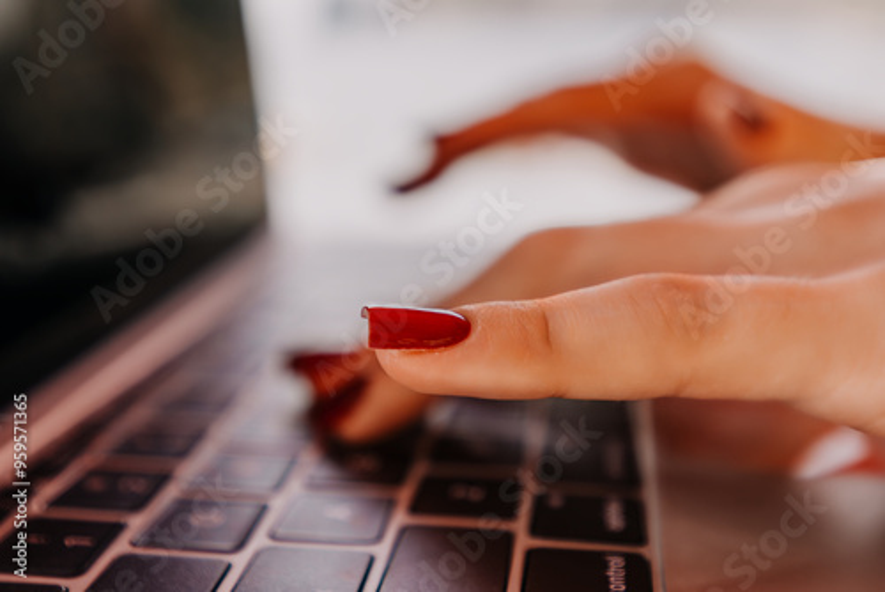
- length estimate for the black keyboard key at (202, 525): 0.017 m
- the black keyboard key at (202, 525) camera depth: 0.163 m
